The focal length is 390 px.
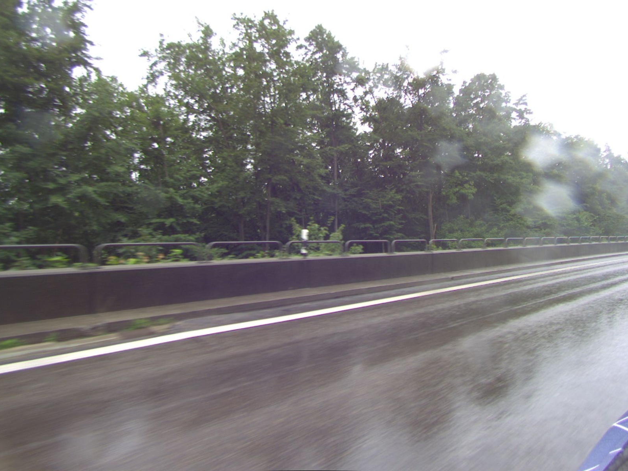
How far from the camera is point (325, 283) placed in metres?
9.83

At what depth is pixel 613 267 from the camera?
1665 cm

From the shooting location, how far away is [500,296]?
29.7ft

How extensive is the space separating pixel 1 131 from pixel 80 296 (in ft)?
43.2

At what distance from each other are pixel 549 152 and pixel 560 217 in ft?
51.3

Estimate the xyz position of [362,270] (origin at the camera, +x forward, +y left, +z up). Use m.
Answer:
(10.64, -1.33, -0.91)

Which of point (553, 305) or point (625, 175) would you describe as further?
point (625, 175)

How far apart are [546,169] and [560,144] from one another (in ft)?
30.7

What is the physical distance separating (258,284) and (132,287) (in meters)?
2.60

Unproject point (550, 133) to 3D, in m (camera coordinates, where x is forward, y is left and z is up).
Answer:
(55.51, -33.67, 13.95)

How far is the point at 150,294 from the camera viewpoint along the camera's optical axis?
22.9 feet

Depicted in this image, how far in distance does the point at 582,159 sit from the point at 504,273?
179 ft

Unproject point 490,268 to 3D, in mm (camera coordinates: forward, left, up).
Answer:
(14348, -6465, -1152)

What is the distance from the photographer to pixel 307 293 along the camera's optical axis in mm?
8551

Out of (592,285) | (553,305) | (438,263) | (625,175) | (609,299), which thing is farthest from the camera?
(625,175)

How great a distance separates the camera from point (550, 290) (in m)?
10.1

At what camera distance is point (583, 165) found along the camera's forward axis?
56.9 m

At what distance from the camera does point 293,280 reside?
9.09 m

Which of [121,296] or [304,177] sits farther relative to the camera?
[304,177]

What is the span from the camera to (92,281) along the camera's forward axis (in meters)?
6.33

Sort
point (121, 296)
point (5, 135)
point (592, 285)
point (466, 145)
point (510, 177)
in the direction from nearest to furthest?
point (121, 296) < point (592, 285) < point (5, 135) < point (510, 177) < point (466, 145)

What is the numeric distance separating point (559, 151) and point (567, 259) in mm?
34393

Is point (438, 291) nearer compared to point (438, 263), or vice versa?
point (438, 291)
